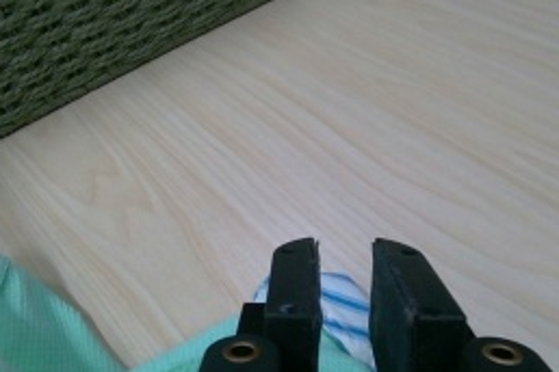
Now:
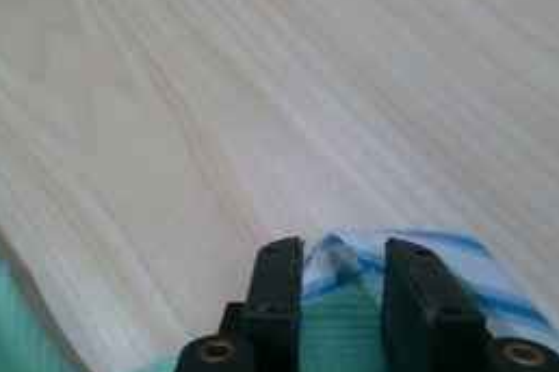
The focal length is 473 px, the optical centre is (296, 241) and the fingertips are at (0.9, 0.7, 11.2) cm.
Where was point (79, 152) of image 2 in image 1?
[119, 246]
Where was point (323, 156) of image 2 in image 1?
[267, 241]
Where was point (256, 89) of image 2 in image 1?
[227, 205]
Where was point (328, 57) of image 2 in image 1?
[270, 184]
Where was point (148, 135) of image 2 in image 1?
[161, 234]
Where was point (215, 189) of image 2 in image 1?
[203, 263]
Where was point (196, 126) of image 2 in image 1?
[191, 228]
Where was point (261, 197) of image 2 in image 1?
[230, 266]
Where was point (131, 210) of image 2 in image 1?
[152, 278]
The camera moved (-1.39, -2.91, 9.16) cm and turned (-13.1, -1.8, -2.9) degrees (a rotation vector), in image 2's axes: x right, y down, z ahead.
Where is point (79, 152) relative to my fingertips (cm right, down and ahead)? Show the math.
In image 1: (119, 246)
Lens distortion: small
With the camera's turn undone = (119, 246) rotated by (13.1, 1.8, 2.9) degrees = (134, 128)
Parallax in x = 134 - 79 = 55 px
Pixels from centre = 134 - 296 = -162 px
Depth = (focal length * move right - pixels from centre * move ahead) / parallax = (473 * (-1.39) - (-162) * 9.16) / 55 = (-657.47 - (-1483.92)) / 55 = 826.45 / 55 = 15.0 cm
Right of the camera = (x - centre x) * depth / focal length = (79 - 296) * 15.0 / 473 = -6.9 cm
Down from the camera = (y - centre y) * depth / focal length = (152 - 241) * 15.0 / 473 = -2.8 cm
Offset = (right, down, depth) - fingertips = (-6.9, -2.8, 15.0) - (0.9, 0.7, 11.2) = (-7.8, -3.5, 3.8) cm
Would the fingertips close on that exact spot? no
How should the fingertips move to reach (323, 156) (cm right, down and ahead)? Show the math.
In image 1: (267, 241)
Lens distortion: small
With the camera's turn undone = (267, 241) rotated by (13.1, 1.8, 2.9) degrees = (284, 130)
Parallax in x = 284 - 323 = -39 px
Pixels from centre = 284 - 296 = -12 px
Depth = (focal length * move right - pixels from centre * move ahead) / parallax = (473 * (-1.39) - (-12) * 9.16) / (-39) = (-657.47 - (-109.92)) / (-39) = -547.55 / (-39) = 14.0 cm
Right of the camera = (x - centre x) * depth / focal length = (323 - 296) * 14.0 / 473 = 0.8 cm
Down from the camera = (y - centre y) * depth / focal length = (156 - 241) * 14.0 / 473 = -2.5 cm
Offset = (right, down, depth) - fingertips = (0.8, -2.5, 14.0) - (0.9, 0.7, 11.2) = (-0.1, -3.2, 2.8) cm
Would the fingertips close on that exact spot? no
